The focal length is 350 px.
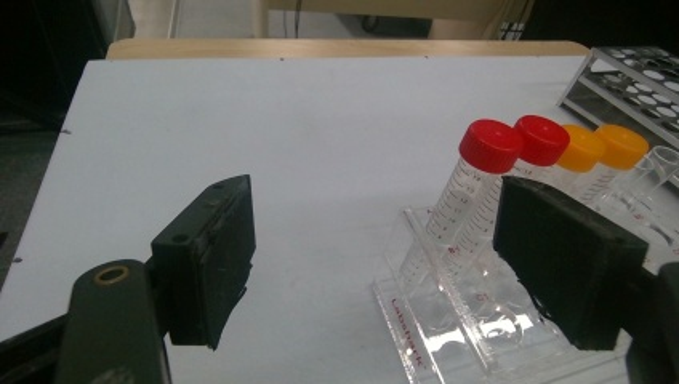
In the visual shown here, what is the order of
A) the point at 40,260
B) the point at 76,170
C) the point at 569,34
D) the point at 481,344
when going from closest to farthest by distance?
the point at 481,344, the point at 40,260, the point at 76,170, the point at 569,34

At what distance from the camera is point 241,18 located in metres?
2.231

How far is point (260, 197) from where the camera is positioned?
25.9cm

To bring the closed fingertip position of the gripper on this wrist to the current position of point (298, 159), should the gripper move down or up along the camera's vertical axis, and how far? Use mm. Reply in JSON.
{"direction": "up", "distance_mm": 30}

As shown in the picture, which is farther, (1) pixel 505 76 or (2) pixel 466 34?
(2) pixel 466 34

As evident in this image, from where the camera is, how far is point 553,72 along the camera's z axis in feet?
1.639

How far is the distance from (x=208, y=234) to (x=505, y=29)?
2.076m

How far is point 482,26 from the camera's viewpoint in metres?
1.770

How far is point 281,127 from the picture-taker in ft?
1.060

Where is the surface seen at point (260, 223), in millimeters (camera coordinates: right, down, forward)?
(-55, 22, 243)

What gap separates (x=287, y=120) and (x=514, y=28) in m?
1.849

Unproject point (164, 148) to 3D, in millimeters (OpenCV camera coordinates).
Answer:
(-143, -36, 282)

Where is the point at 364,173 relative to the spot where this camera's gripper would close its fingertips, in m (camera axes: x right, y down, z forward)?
(0.011, -0.018, 0.182)

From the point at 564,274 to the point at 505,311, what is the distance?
0.078m

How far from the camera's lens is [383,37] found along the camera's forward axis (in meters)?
2.240

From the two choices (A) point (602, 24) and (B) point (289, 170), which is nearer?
(B) point (289, 170)

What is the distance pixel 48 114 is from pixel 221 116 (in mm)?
1231

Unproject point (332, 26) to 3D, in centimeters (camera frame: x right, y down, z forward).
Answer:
(-4.6, -110.2, 230.1)

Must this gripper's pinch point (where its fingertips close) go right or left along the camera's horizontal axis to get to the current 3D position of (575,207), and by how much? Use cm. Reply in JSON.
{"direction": "right", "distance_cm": 4.4}

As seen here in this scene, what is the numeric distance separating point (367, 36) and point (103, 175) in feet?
7.396

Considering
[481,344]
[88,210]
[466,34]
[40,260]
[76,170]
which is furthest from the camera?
[466,34]

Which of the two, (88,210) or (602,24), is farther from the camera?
(602,24)

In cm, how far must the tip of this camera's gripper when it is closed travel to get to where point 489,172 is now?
4.9

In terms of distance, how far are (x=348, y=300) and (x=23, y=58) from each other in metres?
1.417

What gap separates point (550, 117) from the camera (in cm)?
40.7

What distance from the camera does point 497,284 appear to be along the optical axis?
153 mm

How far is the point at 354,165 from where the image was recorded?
0.981 ft
